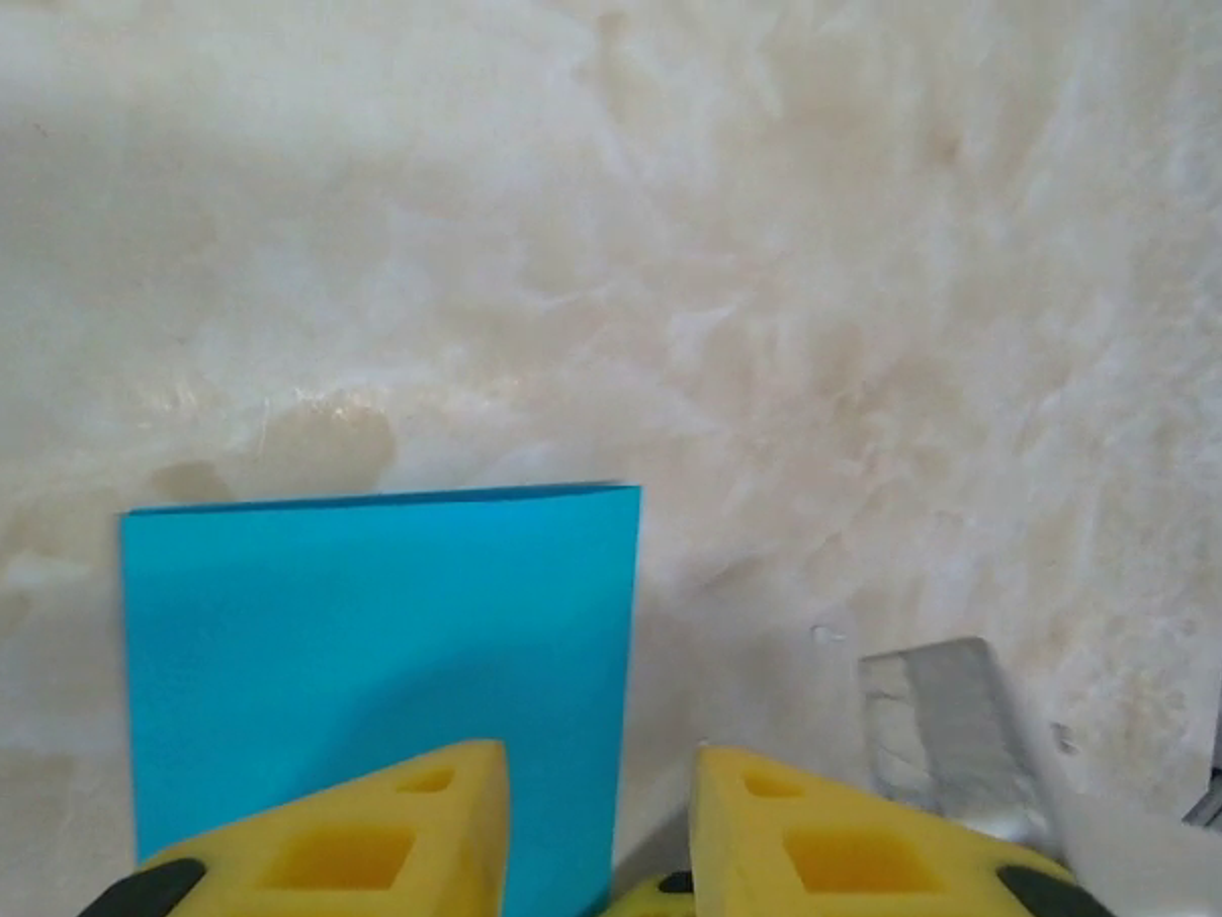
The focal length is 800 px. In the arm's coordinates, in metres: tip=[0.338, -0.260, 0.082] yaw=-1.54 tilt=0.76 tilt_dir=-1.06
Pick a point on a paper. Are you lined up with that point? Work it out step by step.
Paper: pixel (320, 642)
Where the gripper would land if it went straight down: (367, 644)
Offset right in the image ≈ -0.008 m
Offset up in the image ≈ 0.002 m
Image right, in the arm's axes = (cos(yaw), sin(yaw)) = (cos(-1.54), sin(-1.54)) = (0.031, -1.000)
Image up, in the arm's axes = (-sin(yaw), cos(yaw)) = (1.000, 0.031)
Move = offset right × image right + offset up × image up = -0.008 × (0.031, -1.000) + 0.002 × (1.000, 0.031) = (0.002, 0.008) m
New position = tip + move = (0.338, -0.260) + (0.002, 0.008) = (0.340, -0.252) m
Distance to move = √(0.002² + 0.008²) = 0.008 m
Lined up (within 0.02 m)? 0.008 < 0.02, so yes
